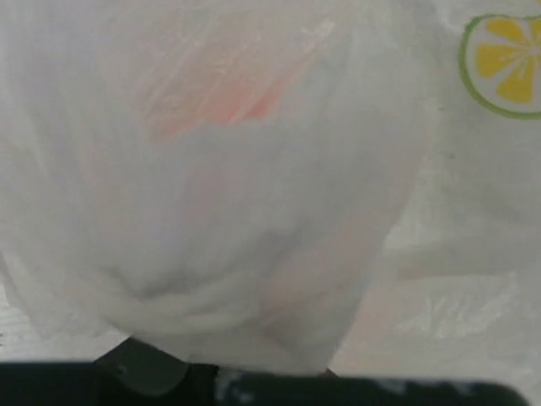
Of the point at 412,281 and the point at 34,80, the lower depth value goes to the point at 34,80.
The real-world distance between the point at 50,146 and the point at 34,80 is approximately 3.0 cm.
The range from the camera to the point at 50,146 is 23.7 cm.
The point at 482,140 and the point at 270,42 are 13.5 cm apart.
